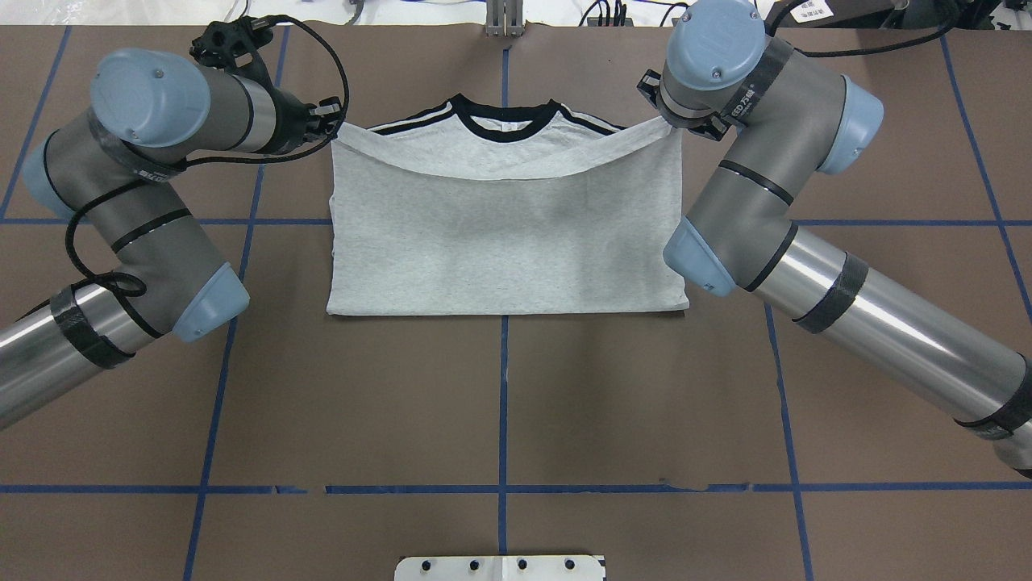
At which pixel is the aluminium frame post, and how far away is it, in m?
(504, 18), 0.989 m
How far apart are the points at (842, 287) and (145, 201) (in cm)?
62.2
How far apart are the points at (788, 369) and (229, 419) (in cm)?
80.1
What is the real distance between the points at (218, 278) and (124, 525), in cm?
44.0
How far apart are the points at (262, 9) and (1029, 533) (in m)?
1.587
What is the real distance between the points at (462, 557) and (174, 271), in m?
0.476
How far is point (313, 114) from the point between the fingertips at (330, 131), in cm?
11.6
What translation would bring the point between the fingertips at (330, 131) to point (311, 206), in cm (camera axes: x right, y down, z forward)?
-7.2, 8.4, 12.7
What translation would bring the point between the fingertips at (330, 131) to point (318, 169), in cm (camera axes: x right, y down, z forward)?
-7.3, 1.7, 15.9
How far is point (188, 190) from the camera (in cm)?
90.9
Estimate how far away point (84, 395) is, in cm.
79.2
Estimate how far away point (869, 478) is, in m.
0.767
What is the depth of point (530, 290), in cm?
85.7
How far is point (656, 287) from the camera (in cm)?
85.0
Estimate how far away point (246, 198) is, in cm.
90.4
